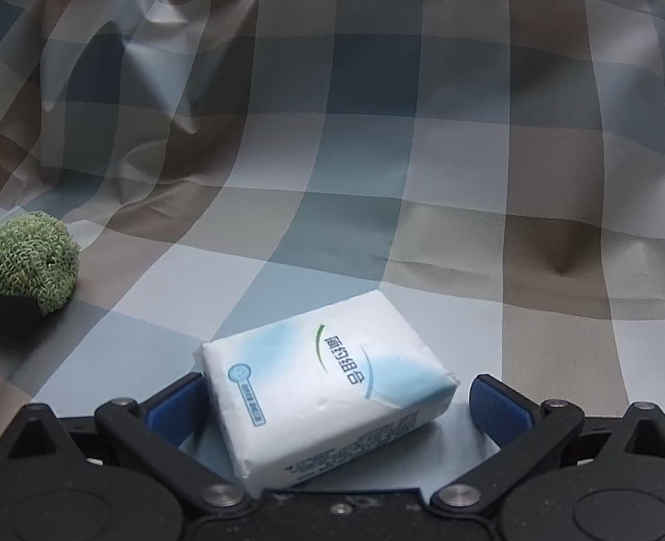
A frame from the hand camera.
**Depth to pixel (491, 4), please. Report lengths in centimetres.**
23.0 cm

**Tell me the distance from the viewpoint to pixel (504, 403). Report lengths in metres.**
0.103 m

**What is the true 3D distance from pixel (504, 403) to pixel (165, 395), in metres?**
0.096 m

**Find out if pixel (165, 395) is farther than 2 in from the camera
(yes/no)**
yes

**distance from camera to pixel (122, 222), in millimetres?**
256 mm

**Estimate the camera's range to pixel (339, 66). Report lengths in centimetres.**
26.6 cm

